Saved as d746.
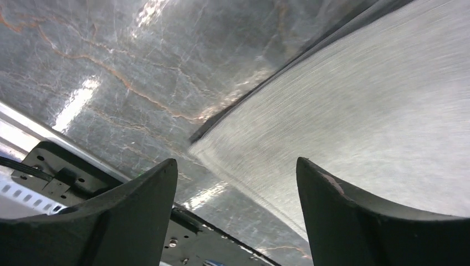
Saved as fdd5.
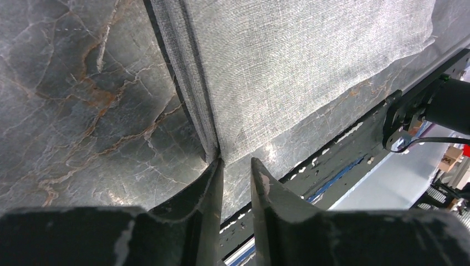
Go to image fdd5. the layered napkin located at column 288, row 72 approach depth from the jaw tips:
2 inches
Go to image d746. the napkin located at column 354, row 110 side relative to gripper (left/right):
right
